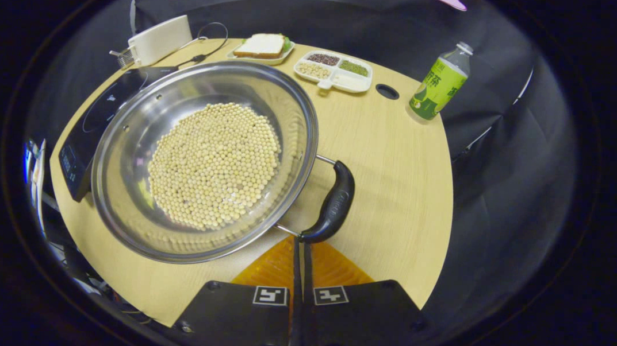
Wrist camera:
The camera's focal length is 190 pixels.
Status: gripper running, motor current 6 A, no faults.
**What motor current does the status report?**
6 A

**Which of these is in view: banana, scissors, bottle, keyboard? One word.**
bottle

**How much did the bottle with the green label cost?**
The photo can't tell me what the bottle cost.

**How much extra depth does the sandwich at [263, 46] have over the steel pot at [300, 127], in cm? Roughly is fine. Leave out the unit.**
15

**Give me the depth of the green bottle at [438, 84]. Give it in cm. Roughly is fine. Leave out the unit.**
21

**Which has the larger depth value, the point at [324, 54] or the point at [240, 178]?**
point at [324, 54]

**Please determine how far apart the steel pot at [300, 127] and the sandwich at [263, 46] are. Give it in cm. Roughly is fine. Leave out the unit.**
33

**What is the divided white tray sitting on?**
the light wood table

